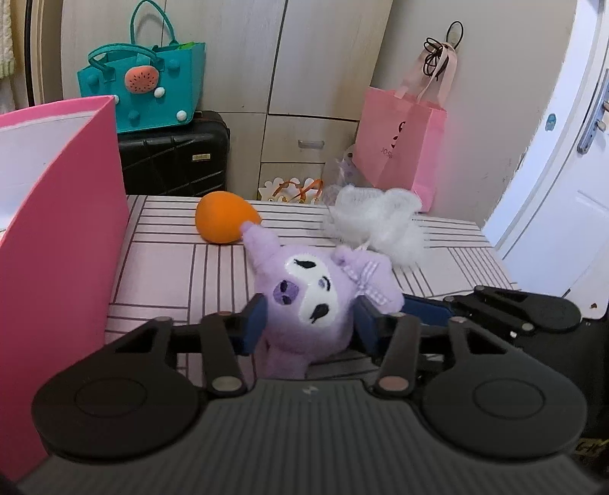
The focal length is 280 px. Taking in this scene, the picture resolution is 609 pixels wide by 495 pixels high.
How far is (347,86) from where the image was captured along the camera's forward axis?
88.4 centimetres

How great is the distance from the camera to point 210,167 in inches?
28.03

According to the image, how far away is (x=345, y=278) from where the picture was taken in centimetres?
16.9

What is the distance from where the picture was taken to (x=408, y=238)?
21.6 cm

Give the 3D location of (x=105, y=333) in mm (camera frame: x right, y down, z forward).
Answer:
(-130, 63, 141)

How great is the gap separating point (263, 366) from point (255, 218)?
0.376 ft

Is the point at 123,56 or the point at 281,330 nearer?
the point at 281,330

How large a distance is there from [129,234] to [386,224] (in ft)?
0.685

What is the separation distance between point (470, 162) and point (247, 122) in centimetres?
68.3

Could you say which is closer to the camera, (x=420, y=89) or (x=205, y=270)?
(x=205, y=270)

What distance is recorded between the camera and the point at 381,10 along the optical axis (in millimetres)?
699

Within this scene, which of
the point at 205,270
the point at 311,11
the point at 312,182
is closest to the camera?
the point at 205,270

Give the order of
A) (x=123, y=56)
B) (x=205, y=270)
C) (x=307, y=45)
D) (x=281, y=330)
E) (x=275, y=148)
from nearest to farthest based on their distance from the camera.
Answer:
(x=281, y=330) → (x=205, y=270) → (x=123, y=56) → (x=307, y=45) → (x=275, y=148)

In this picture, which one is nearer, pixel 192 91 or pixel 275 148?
pixel 192 91

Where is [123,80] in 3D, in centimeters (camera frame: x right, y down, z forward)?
(-43.0, -36.2, 48.9)

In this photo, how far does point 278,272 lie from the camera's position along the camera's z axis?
16.3 centimetres

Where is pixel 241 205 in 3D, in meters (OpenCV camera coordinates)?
(-0.051, -0.023, 0.214)

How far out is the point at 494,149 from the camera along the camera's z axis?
1.510 feet

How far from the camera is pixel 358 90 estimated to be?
903 millimetres

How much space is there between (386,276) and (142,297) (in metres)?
0.166

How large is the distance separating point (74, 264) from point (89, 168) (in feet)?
0.183

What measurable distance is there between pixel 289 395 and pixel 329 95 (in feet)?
3.235

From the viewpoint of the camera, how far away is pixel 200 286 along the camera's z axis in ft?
0.622
